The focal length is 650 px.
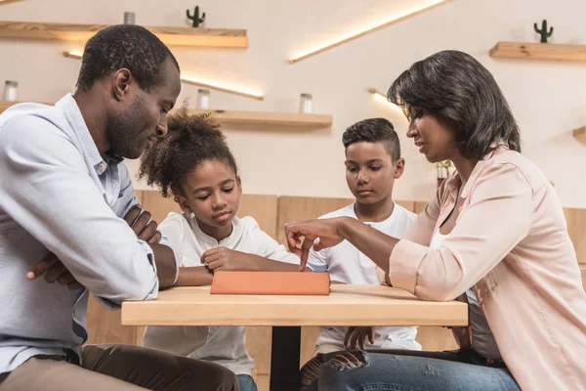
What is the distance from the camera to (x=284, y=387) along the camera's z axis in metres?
1.51

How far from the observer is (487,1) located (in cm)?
439

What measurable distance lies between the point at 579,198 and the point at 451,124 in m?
3.03

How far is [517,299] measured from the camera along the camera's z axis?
1.41m

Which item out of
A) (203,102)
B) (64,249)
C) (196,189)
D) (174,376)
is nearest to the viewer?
(64,249)

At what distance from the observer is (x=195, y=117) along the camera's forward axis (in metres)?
2.38

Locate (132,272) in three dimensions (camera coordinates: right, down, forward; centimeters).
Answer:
(-30, 15, 123)

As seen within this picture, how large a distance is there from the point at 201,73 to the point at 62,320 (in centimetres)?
323

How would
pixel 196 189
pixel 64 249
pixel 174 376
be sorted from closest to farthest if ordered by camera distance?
1. pixel 64 249
2. pixel 174 376
3. pixel 196 189

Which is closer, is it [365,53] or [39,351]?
[39,351]

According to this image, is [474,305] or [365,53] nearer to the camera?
[474,305]

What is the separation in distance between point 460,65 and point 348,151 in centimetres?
116

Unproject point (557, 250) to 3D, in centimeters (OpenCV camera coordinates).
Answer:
(58, 12, 143)

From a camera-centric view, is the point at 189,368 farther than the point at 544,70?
No

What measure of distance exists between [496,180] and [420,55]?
123 inches

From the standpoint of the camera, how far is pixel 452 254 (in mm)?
1345

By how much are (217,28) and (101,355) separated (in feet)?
10.0

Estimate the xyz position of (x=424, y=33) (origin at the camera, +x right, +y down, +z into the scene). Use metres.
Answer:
(0.89, -1.09, 4.38)

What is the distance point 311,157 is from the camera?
4.34m

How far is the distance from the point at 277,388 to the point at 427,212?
77 centimetres

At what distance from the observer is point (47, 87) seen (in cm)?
438

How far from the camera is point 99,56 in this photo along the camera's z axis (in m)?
1.48

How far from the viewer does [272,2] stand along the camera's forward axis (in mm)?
4422
